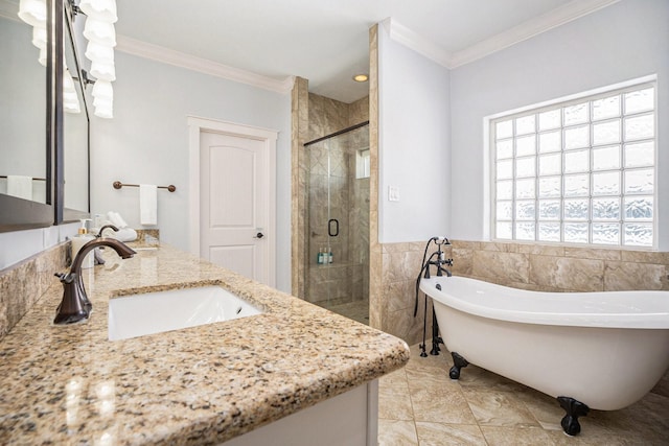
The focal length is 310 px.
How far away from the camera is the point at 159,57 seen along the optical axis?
2.89 m

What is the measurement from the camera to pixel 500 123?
2807 millimetres

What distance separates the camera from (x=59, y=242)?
1.25 m

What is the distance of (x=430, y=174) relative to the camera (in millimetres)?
2855

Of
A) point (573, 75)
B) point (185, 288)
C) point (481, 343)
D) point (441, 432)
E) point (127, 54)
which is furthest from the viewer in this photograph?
point (127, 54)

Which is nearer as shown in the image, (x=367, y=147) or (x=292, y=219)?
(x=367, y=147)

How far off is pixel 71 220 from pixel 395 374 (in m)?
2.04

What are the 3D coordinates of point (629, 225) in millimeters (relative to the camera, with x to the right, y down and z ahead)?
(1983, 14, 2090)

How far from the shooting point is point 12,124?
53 cm

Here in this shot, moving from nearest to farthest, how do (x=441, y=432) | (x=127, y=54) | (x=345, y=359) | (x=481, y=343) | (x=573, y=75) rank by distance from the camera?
(x=345, y=359) < (x=441, y=432) < (x=481, y=343) < (x=573, y=75) < (x=127, y=54)

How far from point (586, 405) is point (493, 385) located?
0.53 meters

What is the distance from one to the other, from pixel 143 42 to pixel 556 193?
3.74 meters

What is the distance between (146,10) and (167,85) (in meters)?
0.67

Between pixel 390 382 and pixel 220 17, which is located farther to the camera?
pixel 220 17

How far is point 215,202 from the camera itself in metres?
3.30

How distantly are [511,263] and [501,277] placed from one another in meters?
0.15

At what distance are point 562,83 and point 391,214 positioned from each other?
1.60m

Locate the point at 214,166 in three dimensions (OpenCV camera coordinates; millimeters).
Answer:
(-1273, -600, 3311)

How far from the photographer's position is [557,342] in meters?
1.57

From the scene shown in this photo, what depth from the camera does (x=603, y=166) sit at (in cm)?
223

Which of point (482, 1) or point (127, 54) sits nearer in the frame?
point (482, 1)

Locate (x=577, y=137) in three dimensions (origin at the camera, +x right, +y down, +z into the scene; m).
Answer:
(1.85, -0.65, 2.37)

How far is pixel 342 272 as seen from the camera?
11.1 ft
